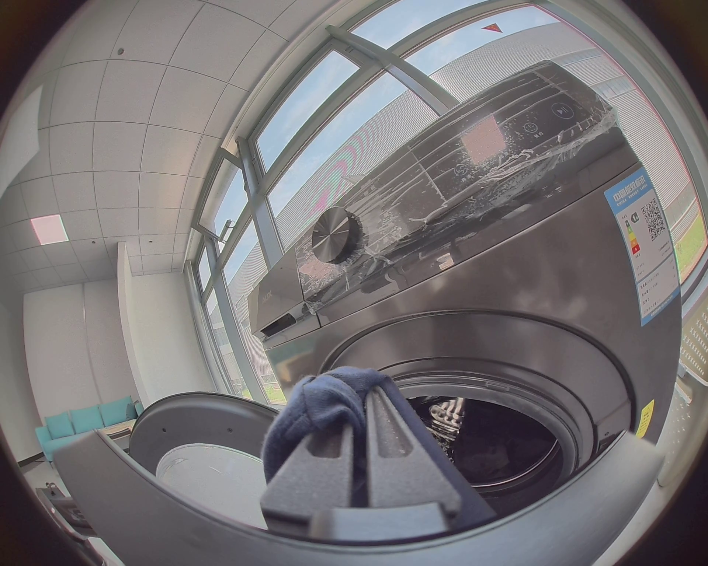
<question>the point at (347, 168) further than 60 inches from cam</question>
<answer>No.</answer>
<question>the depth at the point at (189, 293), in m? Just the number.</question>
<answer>2.926</answer>
